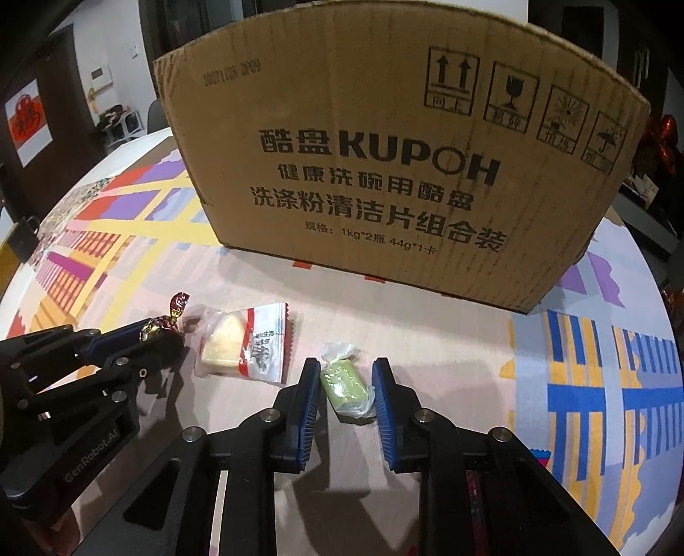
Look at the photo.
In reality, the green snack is 2 centimetres wide.
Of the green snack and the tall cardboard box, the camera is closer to the tall cardboard box.
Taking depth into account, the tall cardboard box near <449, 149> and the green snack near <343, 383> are 11 centimetres apart.
